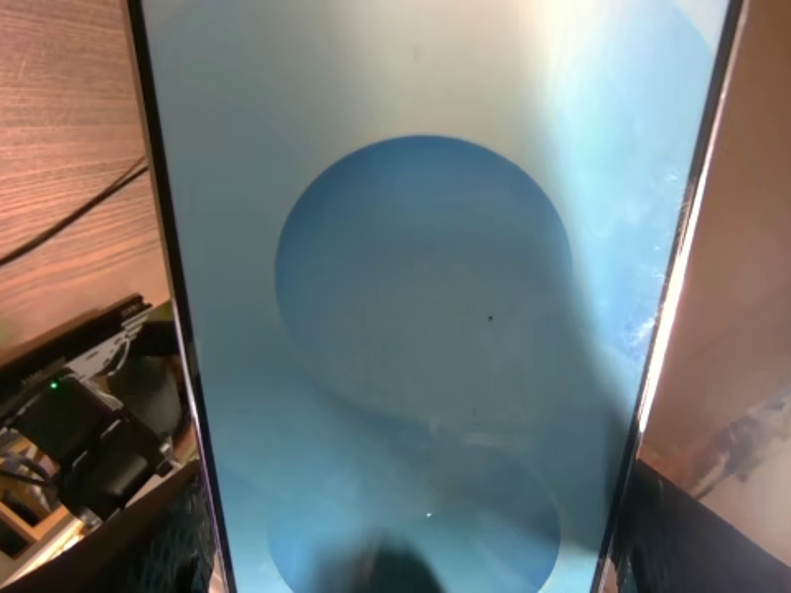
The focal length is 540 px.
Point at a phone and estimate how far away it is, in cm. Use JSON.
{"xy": [430, 155], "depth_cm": 7.1}
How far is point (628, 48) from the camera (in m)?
0.066
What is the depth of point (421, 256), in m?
0.076
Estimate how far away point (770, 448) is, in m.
2.219
